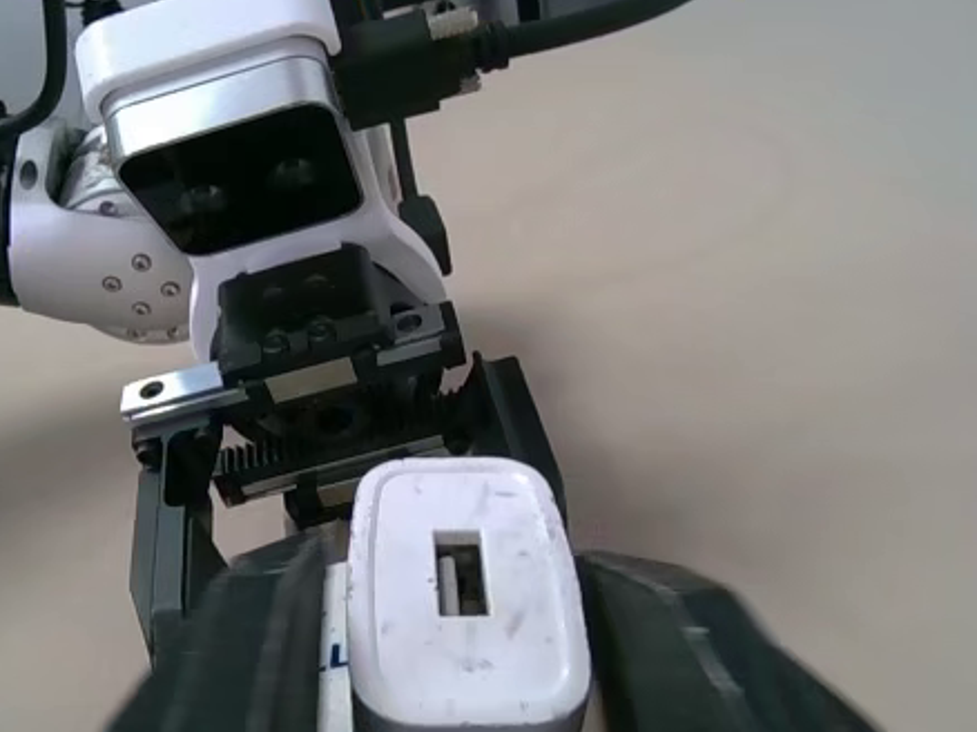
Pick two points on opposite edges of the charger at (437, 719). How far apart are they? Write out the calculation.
Physical span ~ 2.2 cm
Edges: (353, 719), (583, 719)
Span in the image = 583 - 353 = 230 px
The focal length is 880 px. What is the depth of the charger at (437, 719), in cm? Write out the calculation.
Distance = focal length * physical span / span in the image = 880 * 2.2 / 230 = 8.4 cm
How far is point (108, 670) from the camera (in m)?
0.212
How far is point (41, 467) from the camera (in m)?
0.306
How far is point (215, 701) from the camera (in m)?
0.069
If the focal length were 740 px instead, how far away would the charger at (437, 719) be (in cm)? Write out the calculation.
Distance = focal length * physical span / span in the image = 740 * 2.2 / 230 = 7.1 cm
